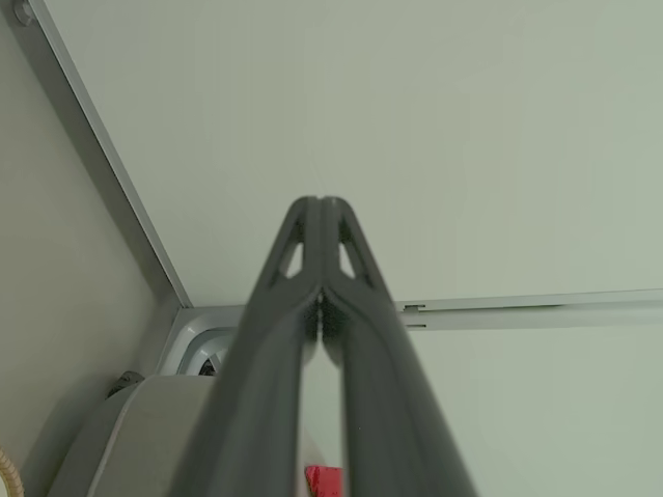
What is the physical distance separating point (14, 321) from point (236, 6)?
1.444 ft

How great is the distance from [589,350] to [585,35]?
52.2cm

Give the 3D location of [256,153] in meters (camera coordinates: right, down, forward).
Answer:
(-0.099, -0.128, 0.669)

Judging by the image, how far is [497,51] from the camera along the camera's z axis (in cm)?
56.3

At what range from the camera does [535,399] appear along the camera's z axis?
94.6 cm

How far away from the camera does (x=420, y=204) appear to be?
2.323 ft

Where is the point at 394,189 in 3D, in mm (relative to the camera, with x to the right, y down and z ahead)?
(86, -81, 694)

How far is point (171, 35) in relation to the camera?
57.3 cm

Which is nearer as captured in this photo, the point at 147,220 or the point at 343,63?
the point at 343,63

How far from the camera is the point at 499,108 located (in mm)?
608

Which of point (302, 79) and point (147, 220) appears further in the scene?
point (147, 220)

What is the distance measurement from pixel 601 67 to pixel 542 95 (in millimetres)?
66

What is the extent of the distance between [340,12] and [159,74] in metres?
0.235

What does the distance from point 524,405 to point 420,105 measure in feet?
2.060

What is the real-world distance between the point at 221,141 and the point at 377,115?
20.7 cm

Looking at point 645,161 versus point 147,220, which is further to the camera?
point 147,220

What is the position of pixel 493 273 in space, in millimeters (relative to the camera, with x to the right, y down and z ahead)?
(245, 37, 783)

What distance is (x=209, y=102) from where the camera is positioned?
626 mm

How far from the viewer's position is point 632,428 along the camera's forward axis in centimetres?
98.3

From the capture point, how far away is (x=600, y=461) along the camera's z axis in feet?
3.488

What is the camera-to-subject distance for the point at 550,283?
0.788 m
